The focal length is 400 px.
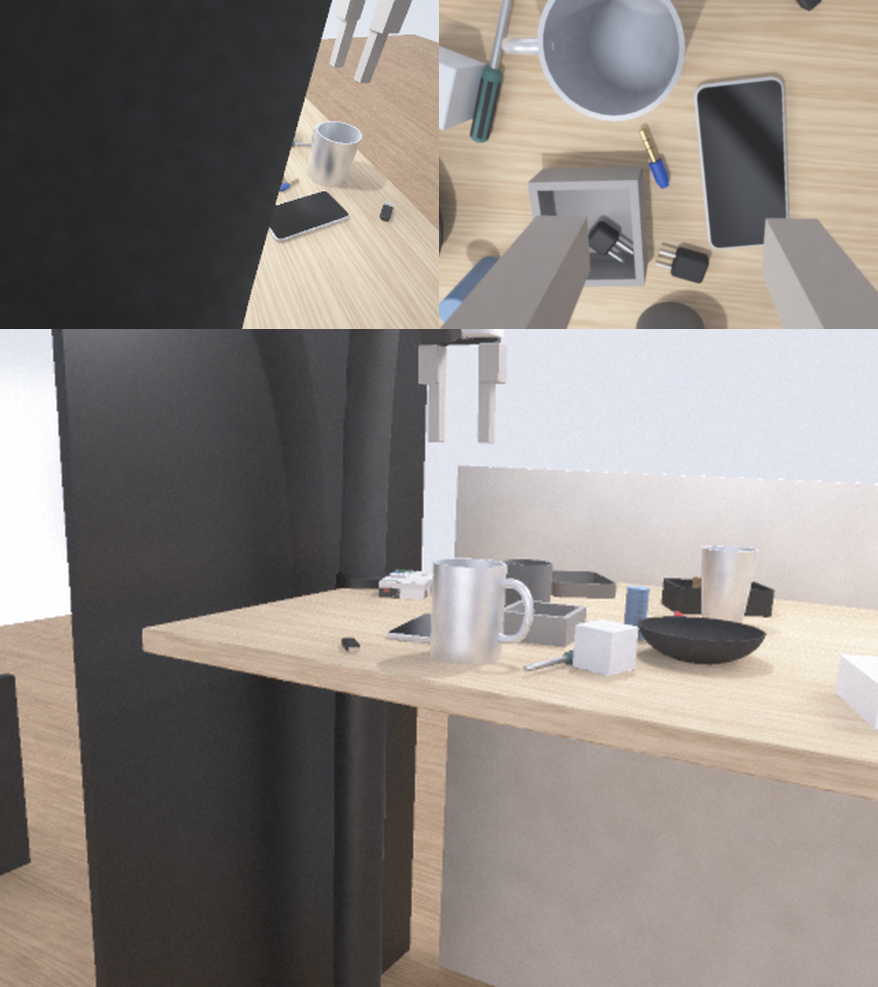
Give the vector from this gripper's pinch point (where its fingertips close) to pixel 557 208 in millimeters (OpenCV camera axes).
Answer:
(-96, 18, 253)

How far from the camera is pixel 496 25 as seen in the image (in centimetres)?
32.1

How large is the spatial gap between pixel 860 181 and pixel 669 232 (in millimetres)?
173

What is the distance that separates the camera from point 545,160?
0.353 m

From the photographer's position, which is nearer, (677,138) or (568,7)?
(568,7)

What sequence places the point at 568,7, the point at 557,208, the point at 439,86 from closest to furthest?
1. the point at 568,7
2. the point at 439,86
3. the point at 557,208

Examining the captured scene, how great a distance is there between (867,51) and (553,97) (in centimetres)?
25.4

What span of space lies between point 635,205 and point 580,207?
0.065 m

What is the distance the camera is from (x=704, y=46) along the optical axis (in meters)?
0.316

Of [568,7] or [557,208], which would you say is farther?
[557,208]

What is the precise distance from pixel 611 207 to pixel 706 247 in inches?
3.77

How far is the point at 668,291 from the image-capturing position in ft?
1.265

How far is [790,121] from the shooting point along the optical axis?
1.080 feet

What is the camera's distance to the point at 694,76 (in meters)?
0.323

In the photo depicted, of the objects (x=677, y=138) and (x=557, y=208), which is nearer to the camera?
(x=677, y=138)

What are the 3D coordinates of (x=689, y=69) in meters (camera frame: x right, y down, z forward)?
(0.025, -0.076, 0.322)

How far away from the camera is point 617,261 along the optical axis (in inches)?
14.64

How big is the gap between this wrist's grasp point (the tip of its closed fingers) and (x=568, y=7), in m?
0.185

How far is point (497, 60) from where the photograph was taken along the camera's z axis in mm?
319

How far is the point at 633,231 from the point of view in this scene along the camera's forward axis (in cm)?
32.9

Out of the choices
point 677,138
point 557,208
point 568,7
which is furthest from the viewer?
point 557,208

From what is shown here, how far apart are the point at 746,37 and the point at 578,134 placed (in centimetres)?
15.9

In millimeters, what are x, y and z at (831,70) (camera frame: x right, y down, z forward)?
(138, -75, 315)

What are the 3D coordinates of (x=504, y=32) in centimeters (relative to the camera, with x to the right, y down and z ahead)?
(-11.9, -10.2, 31.3)

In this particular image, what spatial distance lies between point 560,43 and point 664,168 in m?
0.135
